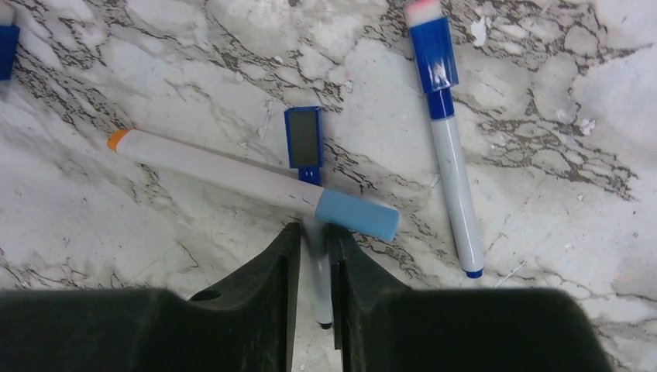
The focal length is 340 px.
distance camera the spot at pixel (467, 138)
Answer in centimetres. 13.2cm.
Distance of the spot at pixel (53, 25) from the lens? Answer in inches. 5.2in.
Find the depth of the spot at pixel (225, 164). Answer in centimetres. 13.9cm.
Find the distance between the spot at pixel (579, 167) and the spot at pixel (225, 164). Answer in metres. 0.143m.
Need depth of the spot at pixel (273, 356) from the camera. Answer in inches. 2.8in.
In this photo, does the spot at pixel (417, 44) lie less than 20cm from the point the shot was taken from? Yep.
